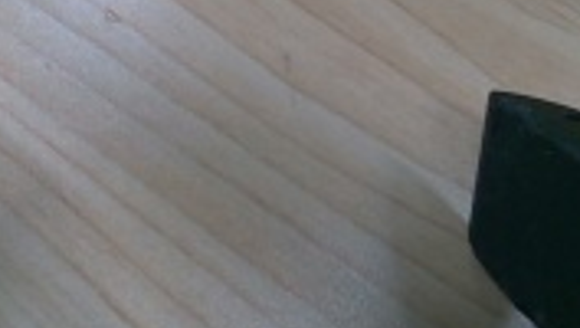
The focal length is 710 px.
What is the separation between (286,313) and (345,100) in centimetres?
3.6

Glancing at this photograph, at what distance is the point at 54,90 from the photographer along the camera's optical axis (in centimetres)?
10.9

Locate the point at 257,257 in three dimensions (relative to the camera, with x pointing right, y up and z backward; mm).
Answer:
(-5, -13, -104)

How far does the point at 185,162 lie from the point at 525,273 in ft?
0.16

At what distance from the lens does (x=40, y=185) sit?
0.10 m

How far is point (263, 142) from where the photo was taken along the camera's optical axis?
0.11 metres

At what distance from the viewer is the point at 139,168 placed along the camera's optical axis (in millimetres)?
107

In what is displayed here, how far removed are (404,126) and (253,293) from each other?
3.6 centimetres

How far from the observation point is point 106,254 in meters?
0.10

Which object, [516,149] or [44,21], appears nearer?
[516,149]

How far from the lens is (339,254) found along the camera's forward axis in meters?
0.11

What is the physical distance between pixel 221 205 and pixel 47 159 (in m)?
0.03

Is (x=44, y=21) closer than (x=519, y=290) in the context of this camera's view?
No

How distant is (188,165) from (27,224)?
2.5cm

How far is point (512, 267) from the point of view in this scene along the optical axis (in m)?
0.09

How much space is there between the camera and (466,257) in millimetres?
110

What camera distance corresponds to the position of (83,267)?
0.10 metres

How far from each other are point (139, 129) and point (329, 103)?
31 millimetres

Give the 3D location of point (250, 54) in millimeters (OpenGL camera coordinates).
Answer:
(-7, 18, -118)

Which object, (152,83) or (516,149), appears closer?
(516,149)

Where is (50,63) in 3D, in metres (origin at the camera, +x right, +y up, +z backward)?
(-0.039, 0.016, -0.111)
